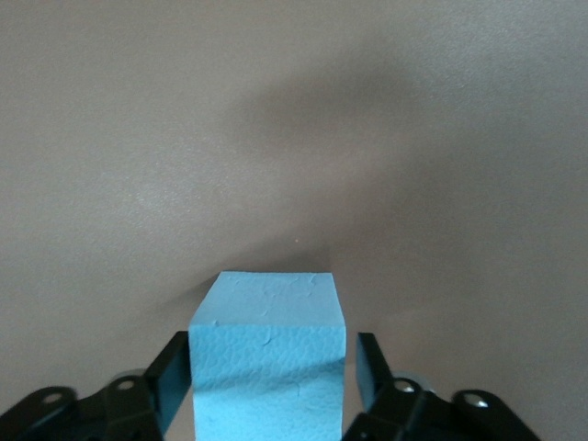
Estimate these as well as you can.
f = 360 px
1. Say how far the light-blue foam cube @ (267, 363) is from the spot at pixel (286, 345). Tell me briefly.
Somewhere around 1.0 centimeters.
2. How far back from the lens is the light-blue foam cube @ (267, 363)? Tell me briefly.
It's roughly 13.4 centimeters from the lens.
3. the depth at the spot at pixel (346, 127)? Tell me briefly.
Looks like 17.4 centimeters.
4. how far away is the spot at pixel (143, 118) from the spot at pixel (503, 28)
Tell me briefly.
They're about 17.6 centimeters apart.
